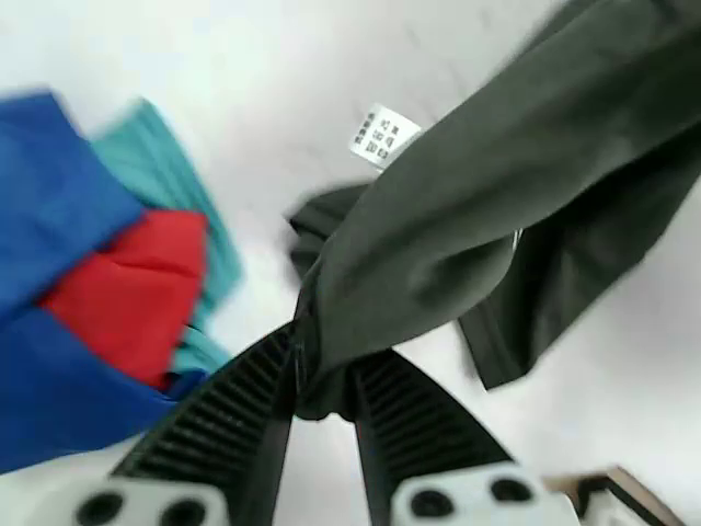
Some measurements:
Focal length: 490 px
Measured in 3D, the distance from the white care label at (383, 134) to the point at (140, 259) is 13.8 cm.
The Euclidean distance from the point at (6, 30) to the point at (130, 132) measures 11.1 cm.
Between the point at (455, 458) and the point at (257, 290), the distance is 20.4 cm.
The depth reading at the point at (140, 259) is 24.6 cm.
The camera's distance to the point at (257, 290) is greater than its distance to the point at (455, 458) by 19.1 cm.
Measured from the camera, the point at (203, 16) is 27.0 cm away.
